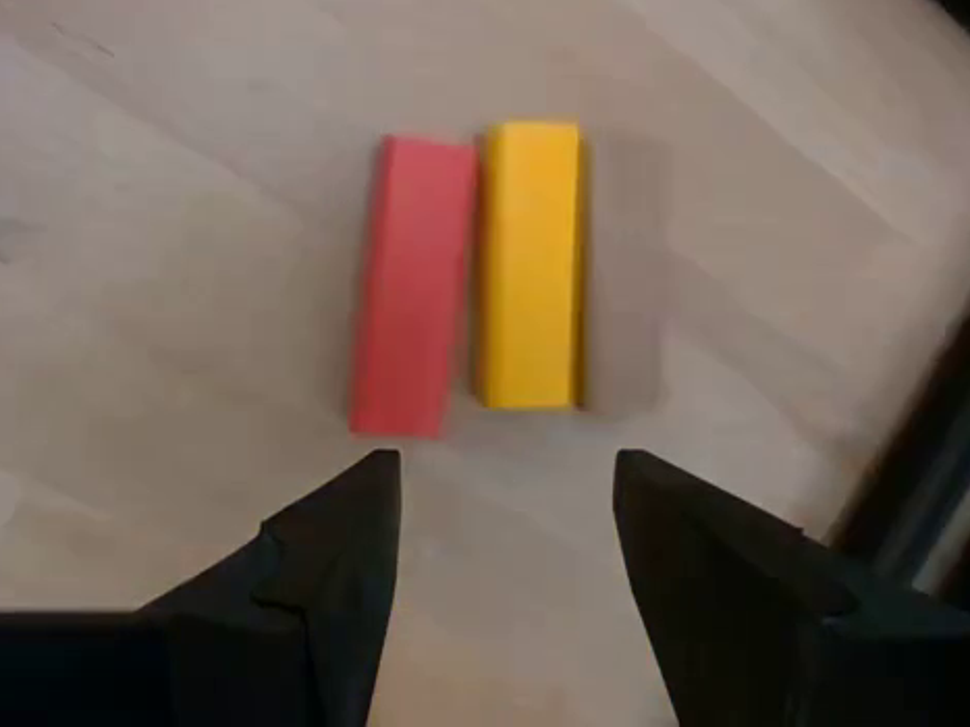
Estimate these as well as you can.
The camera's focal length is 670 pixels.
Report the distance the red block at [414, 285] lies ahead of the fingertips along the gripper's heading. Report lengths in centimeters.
7.7 cm
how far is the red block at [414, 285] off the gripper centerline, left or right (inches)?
0.8 in left
